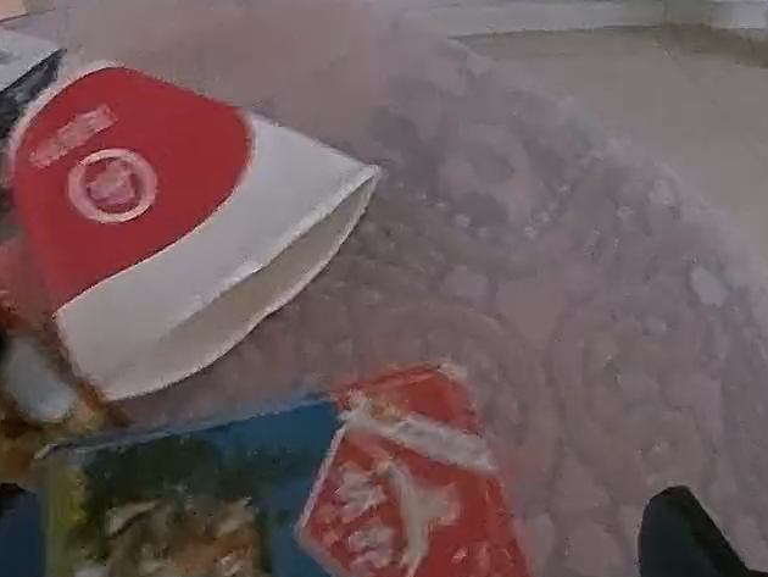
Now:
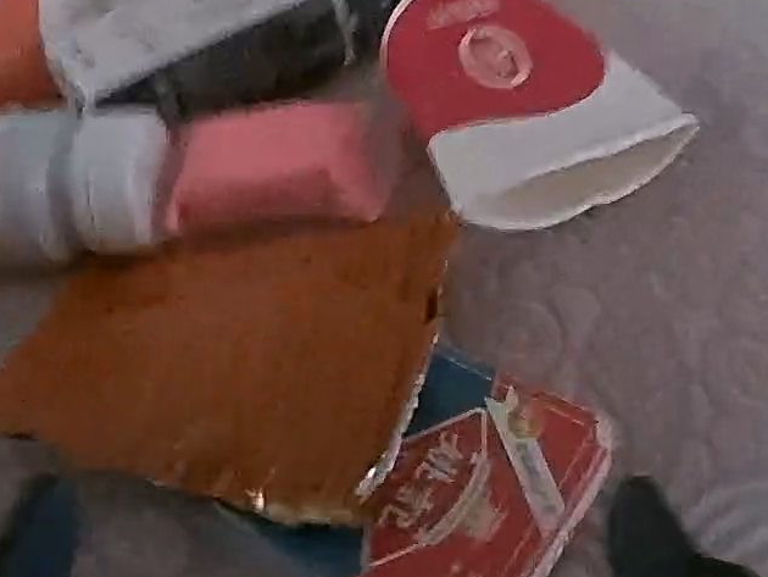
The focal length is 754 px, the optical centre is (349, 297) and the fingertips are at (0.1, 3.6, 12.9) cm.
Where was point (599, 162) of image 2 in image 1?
[256, 276]
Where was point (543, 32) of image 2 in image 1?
[171, 134]
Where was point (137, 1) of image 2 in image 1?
out of view
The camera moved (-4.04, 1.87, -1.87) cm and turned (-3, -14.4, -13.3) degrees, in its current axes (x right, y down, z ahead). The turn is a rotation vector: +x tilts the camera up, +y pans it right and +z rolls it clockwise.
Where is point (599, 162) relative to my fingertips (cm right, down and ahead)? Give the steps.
In image 1: (256, 276)
Lens distortion: too large to triangulate
Depth ≈ 21.0 cm
Right of the camera ≈ 7.3 cm
Down from the camera ≈ -3.9 cm
Offset = (right, down, depth) − fingertips = (7.3, -3.9, 21.0) − (0.1, 3.6, 12.9) = (7.2, -7.5, 8.1) cm
If I closed now, would that point be between the fingertips? no
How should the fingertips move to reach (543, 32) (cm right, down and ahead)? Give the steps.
In image 1: (171, 134)
Lens distortion: too large to triangulate
Depth ≈ 20.9 cm
Right of the camera ≈ 5.7 cm
Down from the camera ≈ -7.9 cm
Offset = (right, down, depth) − fingertips = (5.7, -7.9, 20.9) − (0.1, 3.6, 12.9) = (5.6, -11.5, 8.0) cm
If I closed now, would that point be between the fingertips? no
